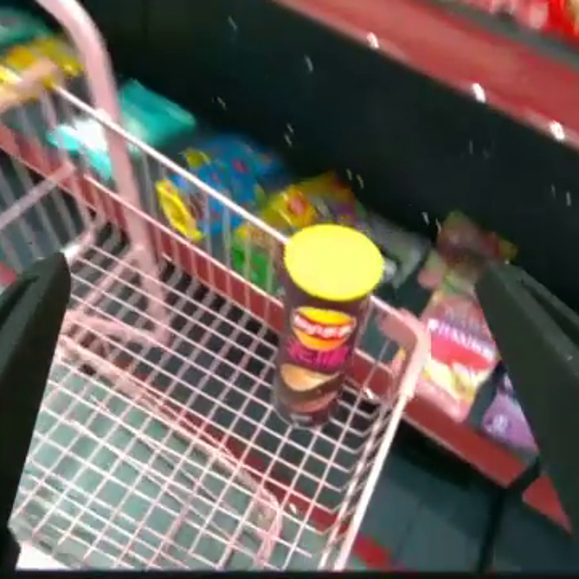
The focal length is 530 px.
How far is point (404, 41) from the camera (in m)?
0.412
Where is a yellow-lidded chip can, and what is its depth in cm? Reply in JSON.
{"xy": [332, 271], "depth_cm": 37.8}
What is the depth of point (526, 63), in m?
0.383
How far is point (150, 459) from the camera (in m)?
1.015
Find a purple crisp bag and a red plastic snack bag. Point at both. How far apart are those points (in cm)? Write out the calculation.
Purple crisp bag: pixel (504, 423), depth ~ 66.2 cm
Red plastic snack bag: pixel (465, 354), depth ~ 69.6 cm
Difference across the image ~ 9.0 cm
Depth difference = 69.6 - 66.2 = 3.4 cm
Distance = sqrt(difference across the image**2 + depth difference**2) = sqrt(9.0**2 + 3.4**2) = 9.6 cm
